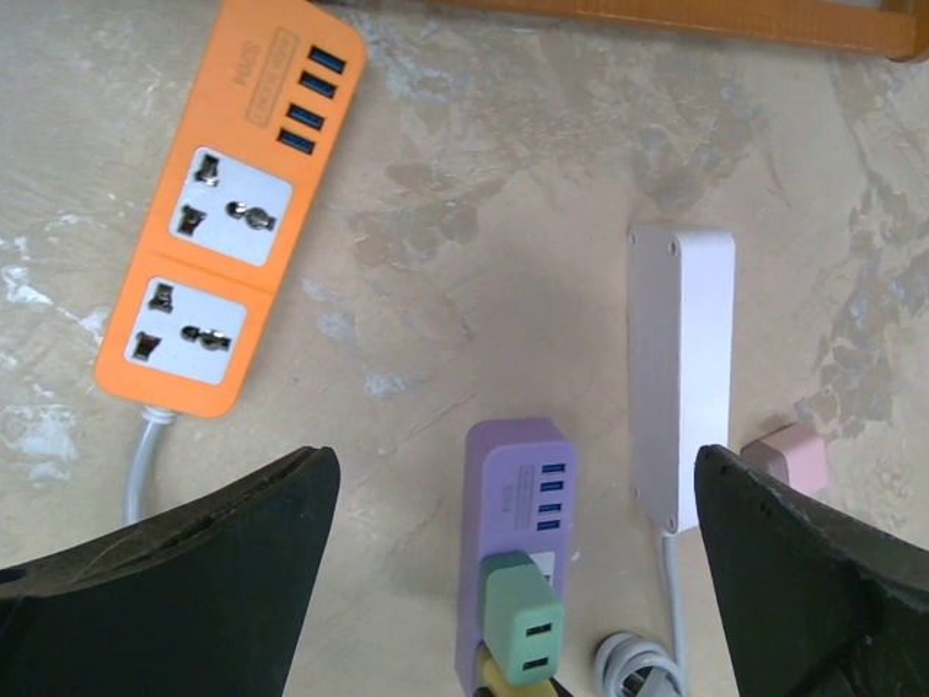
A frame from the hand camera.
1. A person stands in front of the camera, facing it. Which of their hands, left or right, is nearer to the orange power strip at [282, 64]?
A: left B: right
B
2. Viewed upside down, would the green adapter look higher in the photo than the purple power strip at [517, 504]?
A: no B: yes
B
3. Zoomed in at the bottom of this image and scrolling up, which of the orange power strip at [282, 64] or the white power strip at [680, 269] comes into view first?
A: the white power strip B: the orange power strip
A
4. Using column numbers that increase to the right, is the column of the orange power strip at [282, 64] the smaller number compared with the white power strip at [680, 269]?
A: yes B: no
A
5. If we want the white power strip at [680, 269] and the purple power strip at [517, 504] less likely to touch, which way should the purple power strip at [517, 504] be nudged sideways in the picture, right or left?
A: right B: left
B
